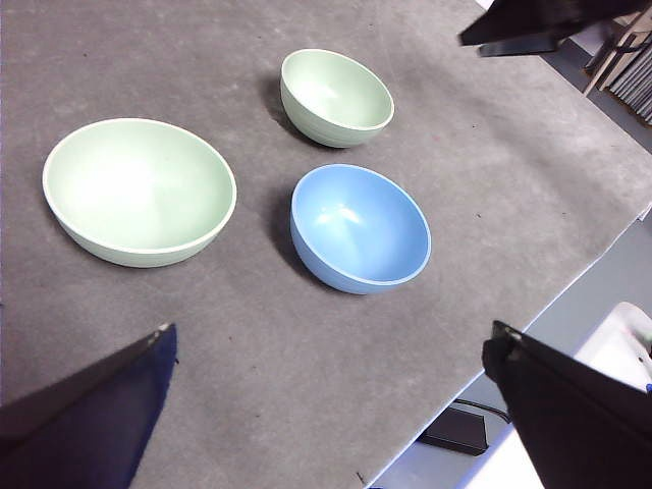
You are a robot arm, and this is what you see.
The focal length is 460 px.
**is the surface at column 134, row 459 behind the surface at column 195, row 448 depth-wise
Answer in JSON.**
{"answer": false}

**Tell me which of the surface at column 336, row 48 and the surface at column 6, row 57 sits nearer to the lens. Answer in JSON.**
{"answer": "surface at column 6, row 57"}

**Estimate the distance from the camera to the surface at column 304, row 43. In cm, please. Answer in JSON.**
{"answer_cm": 67.6}

